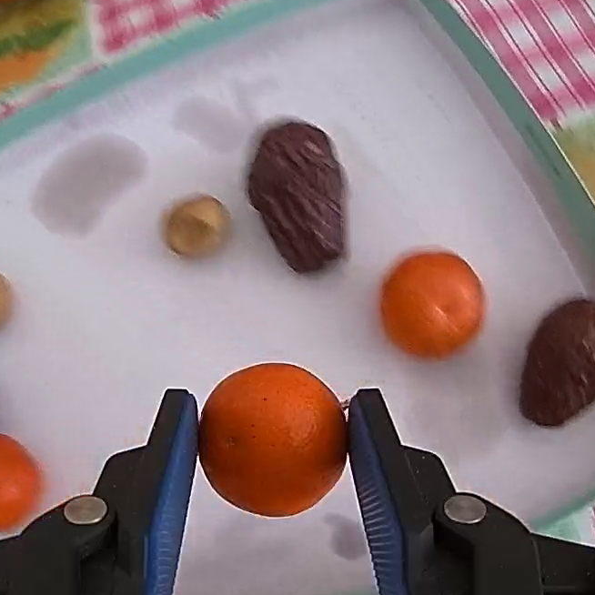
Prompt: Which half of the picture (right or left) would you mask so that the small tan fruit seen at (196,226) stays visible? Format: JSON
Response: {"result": "right"}

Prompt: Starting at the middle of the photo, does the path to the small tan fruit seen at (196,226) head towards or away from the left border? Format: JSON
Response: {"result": "towards"}

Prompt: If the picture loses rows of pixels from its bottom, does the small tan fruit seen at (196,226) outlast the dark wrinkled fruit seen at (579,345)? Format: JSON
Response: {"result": "yes"}

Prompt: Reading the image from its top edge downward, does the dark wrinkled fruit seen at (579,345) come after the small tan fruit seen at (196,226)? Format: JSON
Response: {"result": "yes"}

